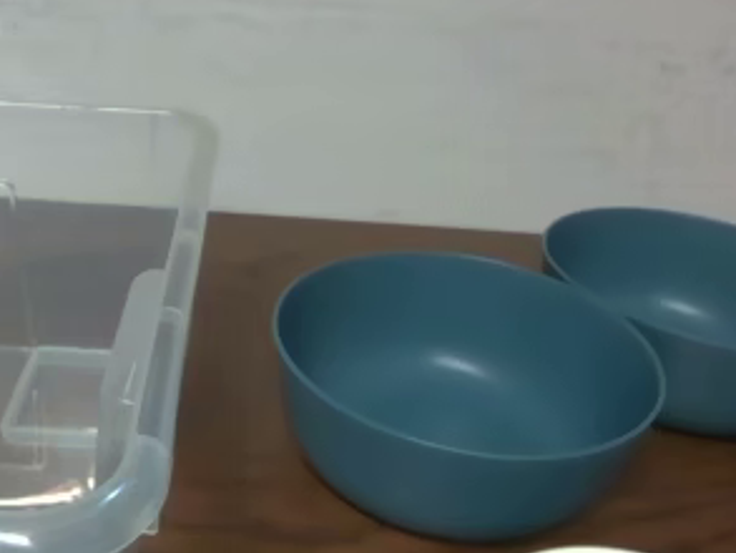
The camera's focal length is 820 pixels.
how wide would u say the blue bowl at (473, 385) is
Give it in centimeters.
around 15.4 centimeters
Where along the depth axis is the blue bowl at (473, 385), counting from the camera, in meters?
around 0.426 meters
